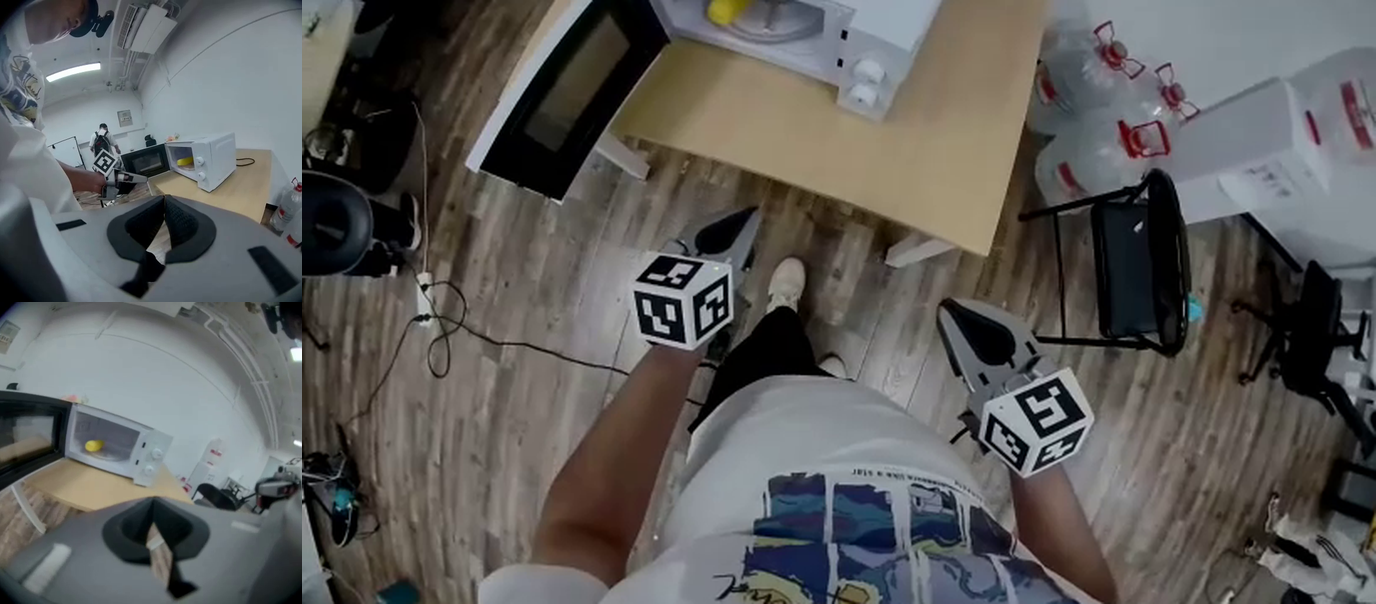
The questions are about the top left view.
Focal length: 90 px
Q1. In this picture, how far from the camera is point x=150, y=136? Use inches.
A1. Close to 120in.

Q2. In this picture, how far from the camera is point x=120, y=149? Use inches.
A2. Close to 119in.

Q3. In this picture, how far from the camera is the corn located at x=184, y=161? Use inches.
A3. Close to 25in.

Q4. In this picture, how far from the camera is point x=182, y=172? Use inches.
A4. Close to 23in.

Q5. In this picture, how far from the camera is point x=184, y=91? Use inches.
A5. Close to 49in.

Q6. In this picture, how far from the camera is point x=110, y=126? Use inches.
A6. Close to 113in.

